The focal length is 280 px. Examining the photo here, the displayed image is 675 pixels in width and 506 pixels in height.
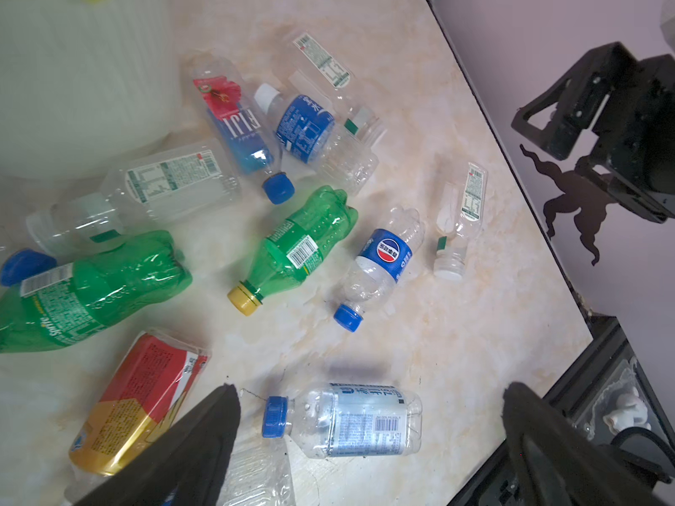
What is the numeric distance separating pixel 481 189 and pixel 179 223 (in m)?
0.383

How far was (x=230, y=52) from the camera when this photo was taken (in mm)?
383

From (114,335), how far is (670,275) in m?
0.738

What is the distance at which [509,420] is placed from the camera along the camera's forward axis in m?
0.086

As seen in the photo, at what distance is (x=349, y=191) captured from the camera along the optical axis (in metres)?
0.357

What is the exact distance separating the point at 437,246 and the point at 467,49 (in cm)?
41.7

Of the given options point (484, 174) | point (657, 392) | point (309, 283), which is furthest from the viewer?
point (657, 392)

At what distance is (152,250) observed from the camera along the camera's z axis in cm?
27.0

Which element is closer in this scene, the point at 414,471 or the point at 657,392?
the point at 414,471

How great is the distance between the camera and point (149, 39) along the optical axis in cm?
23.8

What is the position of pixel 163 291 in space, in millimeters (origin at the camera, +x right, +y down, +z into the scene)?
(-153, 31, 274)

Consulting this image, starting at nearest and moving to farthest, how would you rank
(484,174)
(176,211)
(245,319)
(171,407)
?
1. (171,407)
2. (176,211)
3. (245,319)
4. (484,174)

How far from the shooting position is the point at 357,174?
1.110 ft

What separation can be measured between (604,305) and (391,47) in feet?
1.965

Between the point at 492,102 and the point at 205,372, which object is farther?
the point at 492,102

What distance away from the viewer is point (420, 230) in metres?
0.351

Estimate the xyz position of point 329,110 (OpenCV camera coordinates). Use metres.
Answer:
(-0.008, -0.173, 0.363)

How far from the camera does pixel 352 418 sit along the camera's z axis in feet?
0.921

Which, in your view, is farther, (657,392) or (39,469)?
(657,392)

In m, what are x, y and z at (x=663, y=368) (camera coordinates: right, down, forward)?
(0.575, 0.192, 0.444)

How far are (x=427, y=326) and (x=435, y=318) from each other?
16mm

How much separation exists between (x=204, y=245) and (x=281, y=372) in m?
0.156

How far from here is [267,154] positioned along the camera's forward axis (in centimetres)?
31.7
